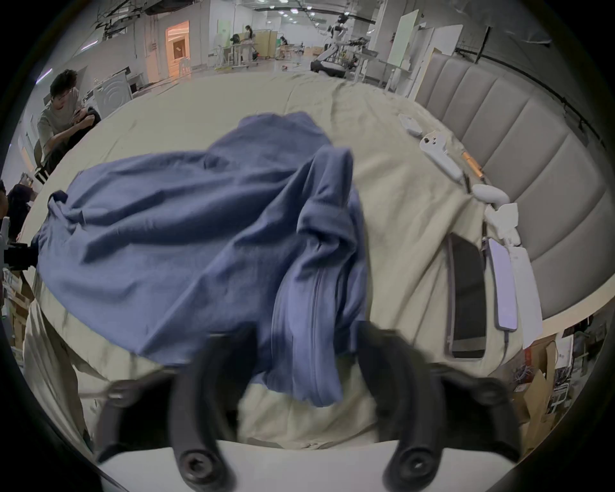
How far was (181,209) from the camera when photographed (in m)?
0.200

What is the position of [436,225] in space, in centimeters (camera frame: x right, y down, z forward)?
(17.5, -2.8, 20.7)

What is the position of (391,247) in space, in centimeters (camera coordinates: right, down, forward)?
(8.9, 0.1, 18.2)

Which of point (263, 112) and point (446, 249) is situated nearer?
point (446, 249)

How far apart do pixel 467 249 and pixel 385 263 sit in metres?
0.147

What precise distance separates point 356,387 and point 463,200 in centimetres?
35.0

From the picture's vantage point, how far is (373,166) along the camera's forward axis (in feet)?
0.816

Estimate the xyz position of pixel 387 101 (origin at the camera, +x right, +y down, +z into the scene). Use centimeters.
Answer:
(30.1, -54.9, 50.2)

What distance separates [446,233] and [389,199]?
97 mm

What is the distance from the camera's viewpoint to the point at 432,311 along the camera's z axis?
0.499 ft

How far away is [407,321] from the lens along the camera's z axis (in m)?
0.146

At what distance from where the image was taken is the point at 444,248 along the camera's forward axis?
0.191 m

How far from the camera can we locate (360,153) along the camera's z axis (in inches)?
10.25

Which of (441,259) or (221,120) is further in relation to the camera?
(221,120)

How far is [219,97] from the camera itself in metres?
0.357

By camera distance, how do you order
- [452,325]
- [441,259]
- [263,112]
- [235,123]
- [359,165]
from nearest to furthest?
[452,325] < [441,259] < [359,165] < [235,123] < [263,112]

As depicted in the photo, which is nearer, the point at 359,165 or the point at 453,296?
the point at 453,296

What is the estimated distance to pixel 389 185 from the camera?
0.760 feet

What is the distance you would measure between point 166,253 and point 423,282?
1.009 ft

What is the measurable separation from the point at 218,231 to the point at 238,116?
0.256 m

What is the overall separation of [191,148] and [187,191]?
2.94 inches

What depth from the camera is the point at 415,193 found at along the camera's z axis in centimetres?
23.4

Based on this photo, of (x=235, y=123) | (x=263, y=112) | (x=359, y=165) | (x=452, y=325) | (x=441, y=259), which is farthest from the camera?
(x=263, y=112)
